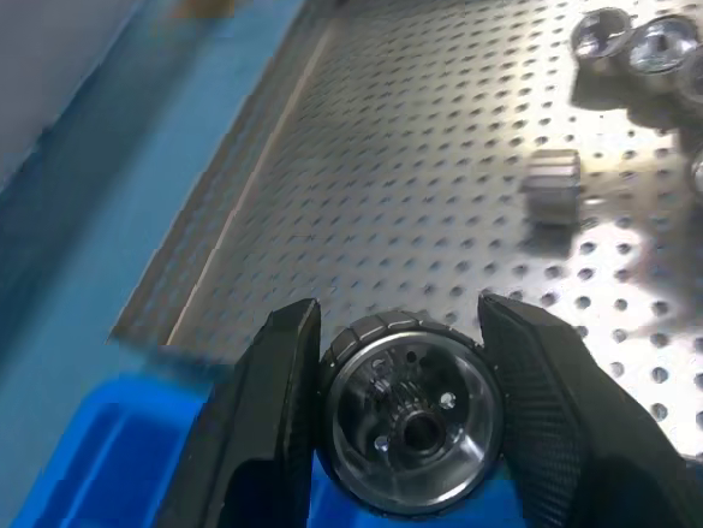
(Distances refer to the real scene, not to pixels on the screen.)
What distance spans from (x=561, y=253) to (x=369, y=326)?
17.7 cm

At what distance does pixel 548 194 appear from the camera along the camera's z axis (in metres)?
0.223

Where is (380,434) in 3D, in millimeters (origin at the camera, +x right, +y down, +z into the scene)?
(5, 29, 79)

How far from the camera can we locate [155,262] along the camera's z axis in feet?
1.018

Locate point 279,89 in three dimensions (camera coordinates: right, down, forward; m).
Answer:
(-0.062, -0.151, 0.405)

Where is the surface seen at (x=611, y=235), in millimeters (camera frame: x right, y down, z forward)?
(126, -14, 226)

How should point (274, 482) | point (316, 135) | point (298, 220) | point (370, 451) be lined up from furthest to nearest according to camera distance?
point (316, 135)
point (298, 220)
point (370, 451)
point (274, 482)

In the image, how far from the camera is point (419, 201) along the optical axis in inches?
11.35

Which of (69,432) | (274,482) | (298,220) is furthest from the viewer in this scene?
(298,220)

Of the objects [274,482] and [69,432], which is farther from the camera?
[69,432]

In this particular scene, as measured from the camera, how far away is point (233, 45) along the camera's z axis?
530mm

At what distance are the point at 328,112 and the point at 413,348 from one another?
0.333 meters

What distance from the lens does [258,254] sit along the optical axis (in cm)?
32.3

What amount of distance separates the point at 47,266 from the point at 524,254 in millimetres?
411

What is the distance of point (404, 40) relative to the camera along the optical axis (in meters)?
0.396

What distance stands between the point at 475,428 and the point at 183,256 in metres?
0.285

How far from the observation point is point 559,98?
289mm

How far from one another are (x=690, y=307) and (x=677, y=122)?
11.0 centimetres

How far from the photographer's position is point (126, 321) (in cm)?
29.2

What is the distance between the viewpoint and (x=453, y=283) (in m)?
0.247

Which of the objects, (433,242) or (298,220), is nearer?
(433,242)

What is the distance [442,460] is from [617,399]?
0.100ft

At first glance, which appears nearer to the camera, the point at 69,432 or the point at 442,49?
the point at 69,432
